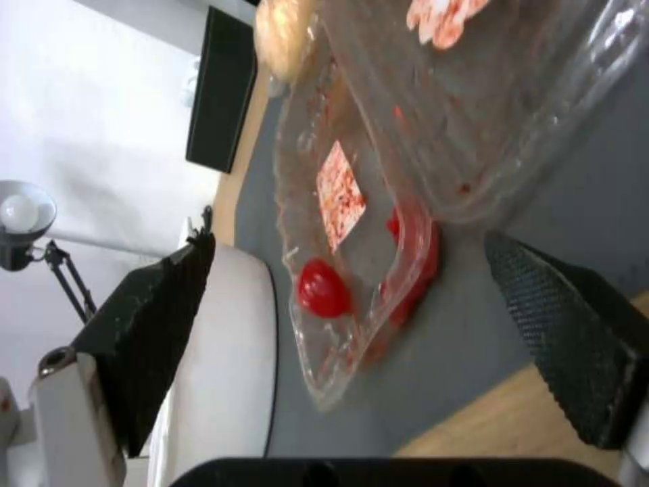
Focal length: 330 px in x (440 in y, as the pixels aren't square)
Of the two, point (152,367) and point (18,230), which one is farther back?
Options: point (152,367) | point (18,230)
point (18,230)
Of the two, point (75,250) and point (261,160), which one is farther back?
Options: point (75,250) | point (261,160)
point (75,250)
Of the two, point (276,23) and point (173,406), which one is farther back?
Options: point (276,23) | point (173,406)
point (276,23)
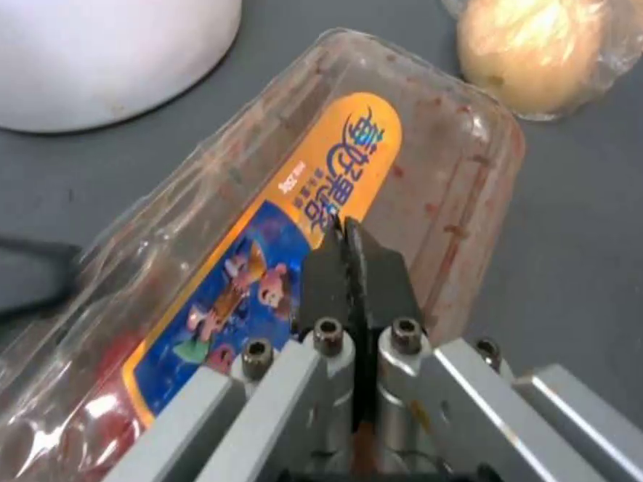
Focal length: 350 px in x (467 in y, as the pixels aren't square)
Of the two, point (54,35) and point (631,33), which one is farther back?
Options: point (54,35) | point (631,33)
point (631,33)
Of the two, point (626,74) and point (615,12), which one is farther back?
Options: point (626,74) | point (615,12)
point (626,74)
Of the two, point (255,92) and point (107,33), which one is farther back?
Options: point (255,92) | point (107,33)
point (255,92)
